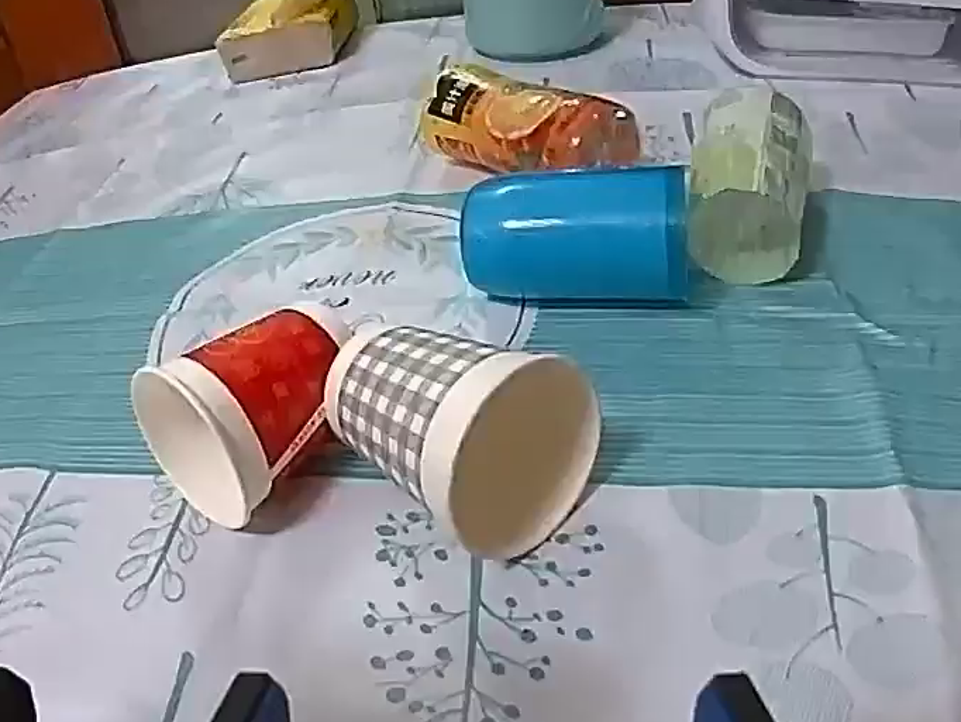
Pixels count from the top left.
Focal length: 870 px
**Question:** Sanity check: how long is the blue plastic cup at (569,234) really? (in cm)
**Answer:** about 9.9 cm

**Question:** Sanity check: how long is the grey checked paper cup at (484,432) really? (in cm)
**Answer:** about 9.8 cm

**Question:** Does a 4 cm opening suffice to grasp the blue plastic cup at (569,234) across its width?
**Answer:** no

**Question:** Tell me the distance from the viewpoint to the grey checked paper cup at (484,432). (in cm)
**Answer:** about 27.4 cm

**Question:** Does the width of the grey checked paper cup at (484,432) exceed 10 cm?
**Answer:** no

